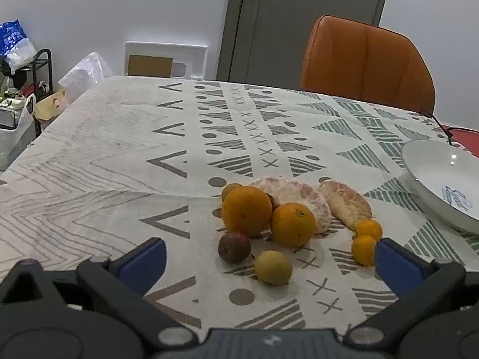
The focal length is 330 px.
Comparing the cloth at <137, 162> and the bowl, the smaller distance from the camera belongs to the cloth.
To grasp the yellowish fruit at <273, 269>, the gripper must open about 2.9 centimeters.
